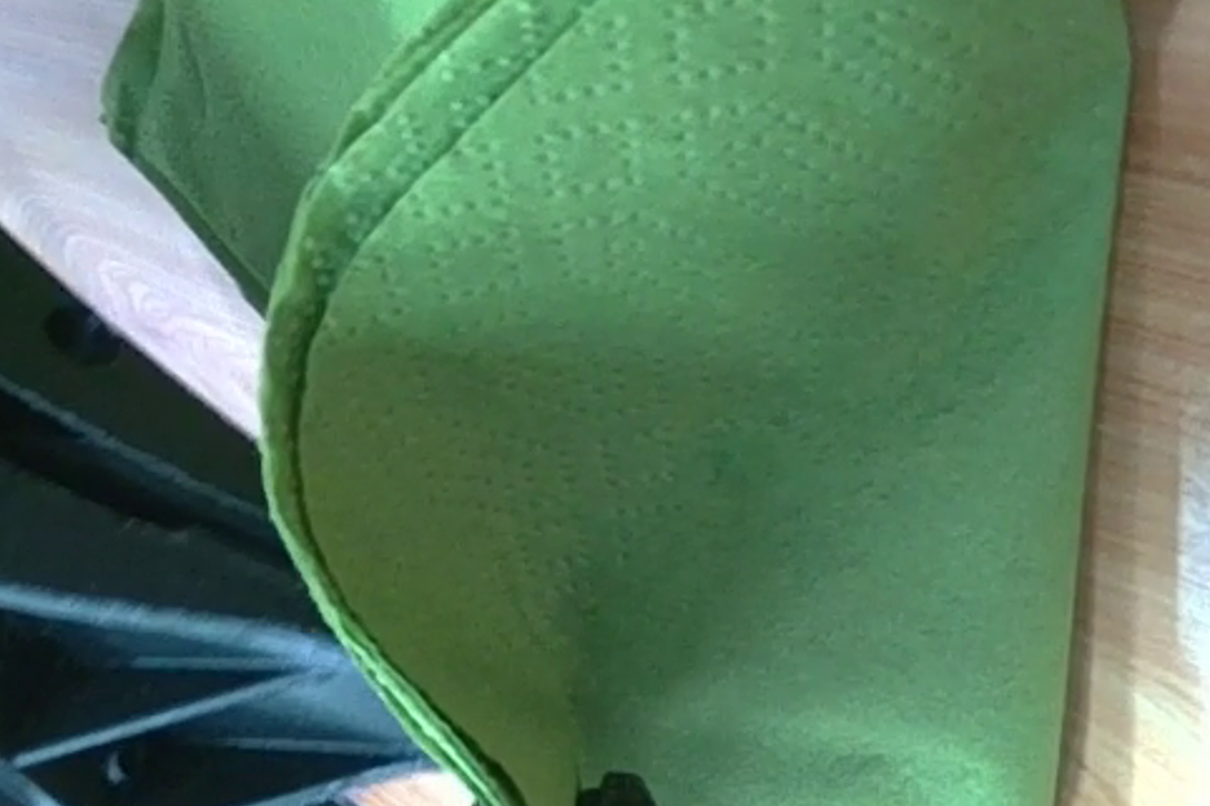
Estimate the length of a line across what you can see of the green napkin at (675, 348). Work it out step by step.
Real size ≈ 6.1 cm
Endpoints: (270, 309), (1092, 390)
Size in pixels = √((1092 - 270)² + (390 - 309)²) = 826 px
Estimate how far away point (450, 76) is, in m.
0.101
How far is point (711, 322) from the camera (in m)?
0.110
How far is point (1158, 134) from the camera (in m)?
0.108
